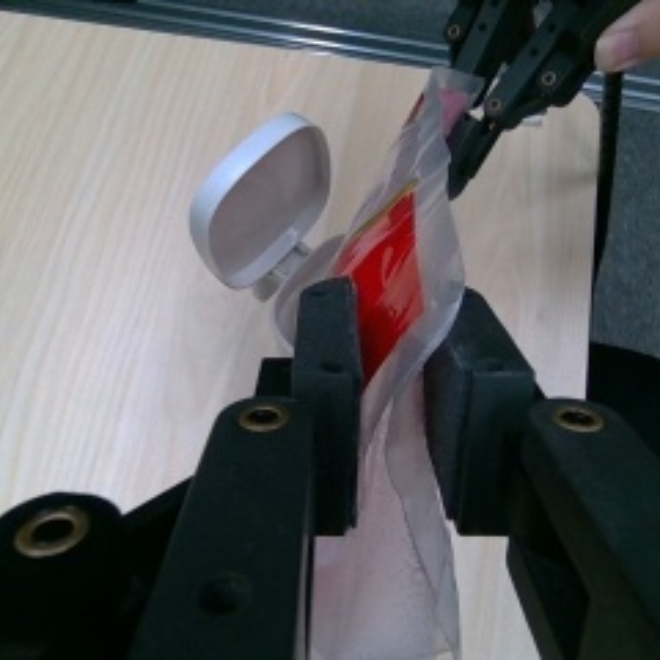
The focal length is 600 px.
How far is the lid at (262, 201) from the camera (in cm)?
26.7
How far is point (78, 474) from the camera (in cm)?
36.9
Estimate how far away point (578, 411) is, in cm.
7.9
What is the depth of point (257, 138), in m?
0.234
